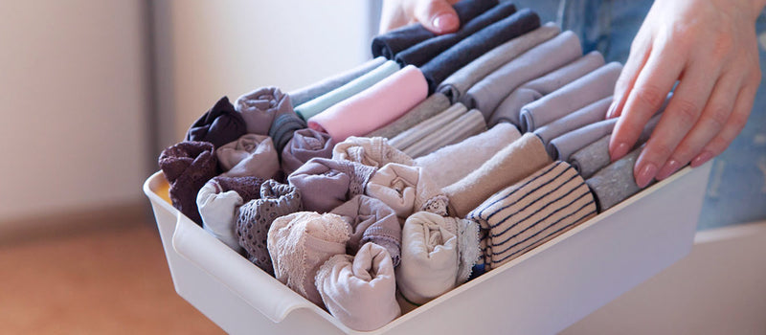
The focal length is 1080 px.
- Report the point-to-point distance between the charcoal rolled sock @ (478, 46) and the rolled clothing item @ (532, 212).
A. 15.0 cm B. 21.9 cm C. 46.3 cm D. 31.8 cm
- B
